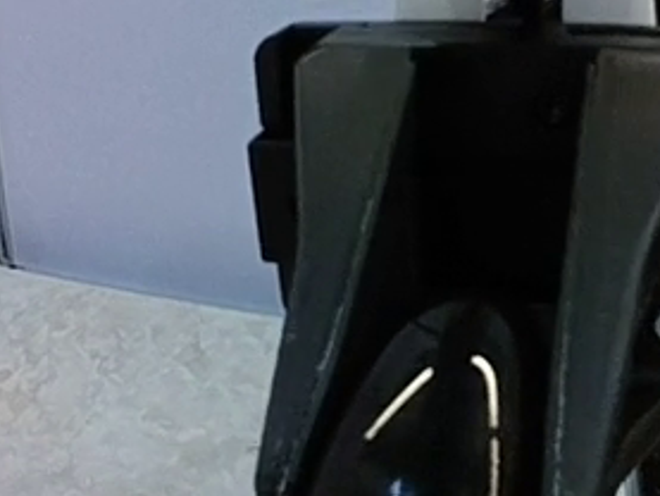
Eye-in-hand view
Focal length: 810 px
Range to the point at (55, 461) in metres?
Answer: about 0.632 metres
Range to the point at (644, 196) in metres?
Answer: about 0.099 metres
Range to the point at (537, 387) in metres?
Answer: about 0.090 metres
Range to the point at (394, 385) in metres?
Answer: about 0.088 metres
Range to the point at (494, 444) in metres?
Answer: about 0.081 metres
Range to the point at (10, 342) in metres?
Answer: about 0.781 metres
